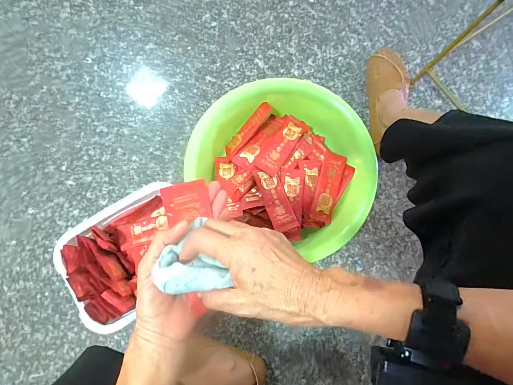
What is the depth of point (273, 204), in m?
0.56
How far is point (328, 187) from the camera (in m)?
0.58
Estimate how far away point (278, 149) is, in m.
0.58
